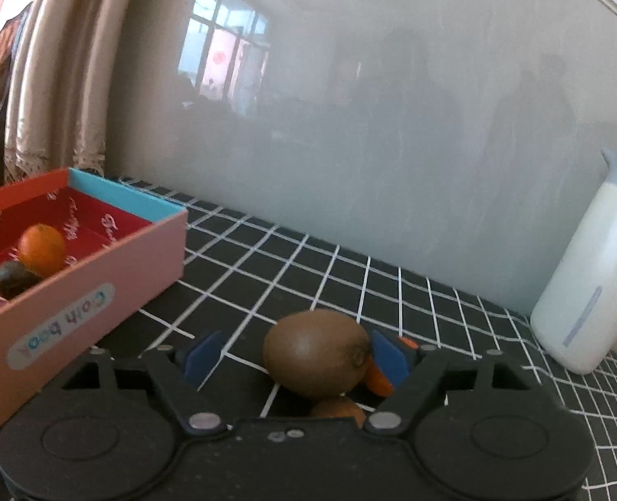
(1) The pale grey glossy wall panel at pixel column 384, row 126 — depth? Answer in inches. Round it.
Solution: 14 in
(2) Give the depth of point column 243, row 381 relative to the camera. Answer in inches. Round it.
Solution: 6 in
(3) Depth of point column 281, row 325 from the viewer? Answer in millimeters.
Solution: 159 mm
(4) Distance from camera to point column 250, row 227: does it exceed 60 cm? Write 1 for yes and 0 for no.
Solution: 0
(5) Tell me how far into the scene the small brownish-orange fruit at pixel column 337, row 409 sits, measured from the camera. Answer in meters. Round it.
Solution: 0.13 m
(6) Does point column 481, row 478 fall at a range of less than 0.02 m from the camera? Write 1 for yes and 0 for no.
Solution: 0
